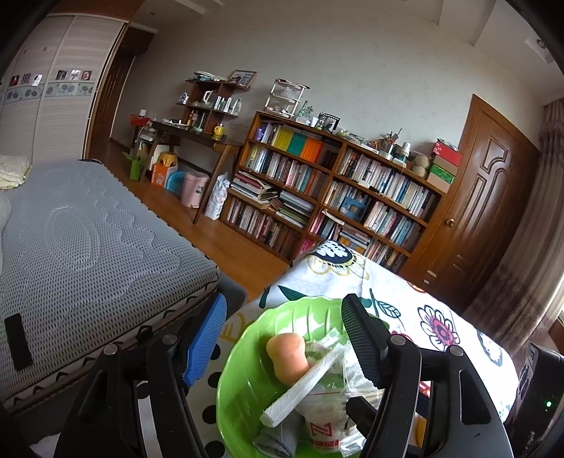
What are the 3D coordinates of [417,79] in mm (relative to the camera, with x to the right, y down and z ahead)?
(1102, -1304, 1147)

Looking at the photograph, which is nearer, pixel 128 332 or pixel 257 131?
pixel 128 332

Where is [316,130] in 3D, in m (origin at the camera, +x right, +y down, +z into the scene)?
(0.250, -0.814, 1.474)

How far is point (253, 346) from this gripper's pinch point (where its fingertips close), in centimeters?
8.7

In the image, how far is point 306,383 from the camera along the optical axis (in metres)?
0.150

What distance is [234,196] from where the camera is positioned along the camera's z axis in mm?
1887

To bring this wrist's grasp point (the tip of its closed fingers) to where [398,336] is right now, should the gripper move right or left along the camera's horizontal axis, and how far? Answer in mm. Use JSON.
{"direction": "right", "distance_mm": 48}

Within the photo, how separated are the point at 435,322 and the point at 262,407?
16.28 inches

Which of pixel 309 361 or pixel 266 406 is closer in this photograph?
pixel 266 406

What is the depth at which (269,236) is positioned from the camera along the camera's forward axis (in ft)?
6.073

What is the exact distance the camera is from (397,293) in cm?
41.9

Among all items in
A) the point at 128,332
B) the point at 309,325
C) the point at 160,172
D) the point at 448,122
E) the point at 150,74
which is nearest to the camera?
the point at 309,325

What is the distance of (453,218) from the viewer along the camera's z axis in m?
1.320

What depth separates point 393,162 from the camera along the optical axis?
4.222 ft

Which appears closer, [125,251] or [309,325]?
[309,325]

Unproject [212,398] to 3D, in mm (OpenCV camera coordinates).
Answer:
(-62, 140, 144)

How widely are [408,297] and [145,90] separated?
13.586 ft

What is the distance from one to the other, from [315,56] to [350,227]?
159.3 centimetres

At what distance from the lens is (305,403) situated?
137 millimetres

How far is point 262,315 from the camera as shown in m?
0.196

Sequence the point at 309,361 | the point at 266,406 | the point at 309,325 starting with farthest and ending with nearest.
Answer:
1. the point at 309,325
2. the point at 309,361
3. the point at 266,406

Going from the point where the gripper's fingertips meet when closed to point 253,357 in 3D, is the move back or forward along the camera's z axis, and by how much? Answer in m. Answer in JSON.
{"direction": "forward", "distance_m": 0.049}

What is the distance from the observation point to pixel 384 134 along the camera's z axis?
4.589 feet

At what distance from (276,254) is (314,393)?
5.531 feet

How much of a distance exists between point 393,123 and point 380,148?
0.934 ft

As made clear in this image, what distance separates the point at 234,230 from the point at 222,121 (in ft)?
3.831

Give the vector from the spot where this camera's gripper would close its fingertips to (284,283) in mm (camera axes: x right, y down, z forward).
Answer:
(3, 34, 202)
